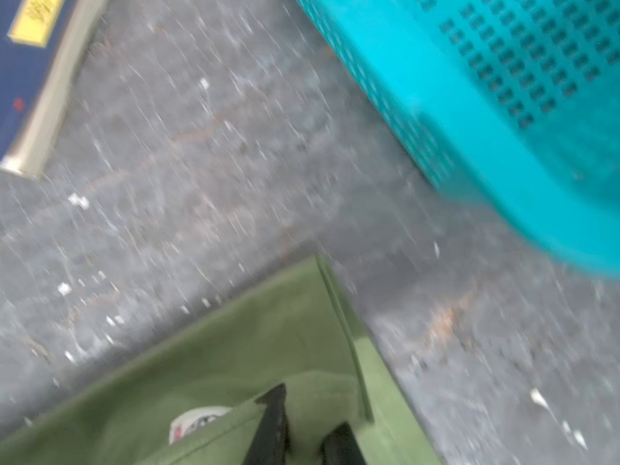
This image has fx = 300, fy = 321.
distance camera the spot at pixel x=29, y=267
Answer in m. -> 0.187 m
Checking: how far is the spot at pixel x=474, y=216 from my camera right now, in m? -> 0.169 m
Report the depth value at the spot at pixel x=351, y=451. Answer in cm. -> 6.7 cm
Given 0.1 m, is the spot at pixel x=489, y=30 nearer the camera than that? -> Nope
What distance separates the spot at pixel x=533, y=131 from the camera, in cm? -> 17.0 cm
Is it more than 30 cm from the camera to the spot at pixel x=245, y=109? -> Nope
